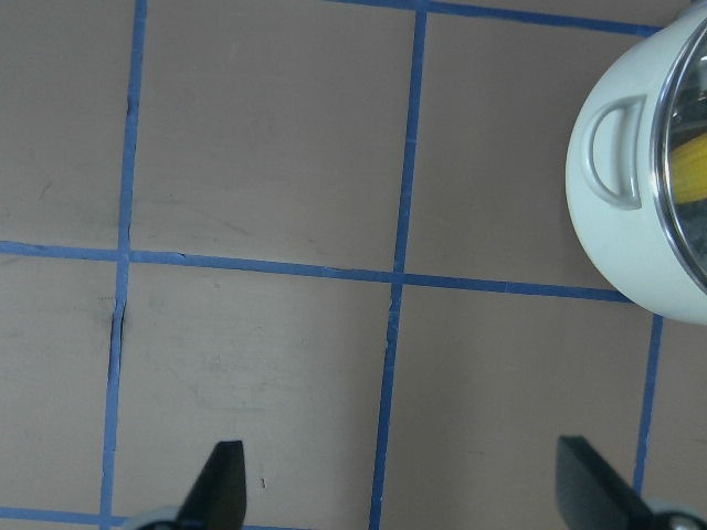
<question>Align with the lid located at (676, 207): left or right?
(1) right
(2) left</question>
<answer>(1) right</answer>
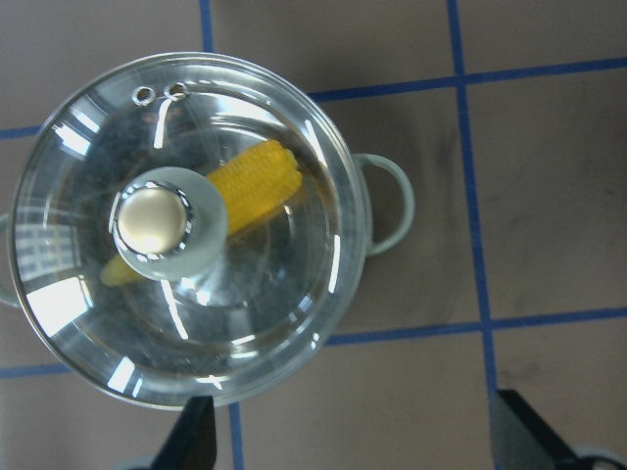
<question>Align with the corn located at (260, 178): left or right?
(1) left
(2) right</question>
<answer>(1) left</answer>
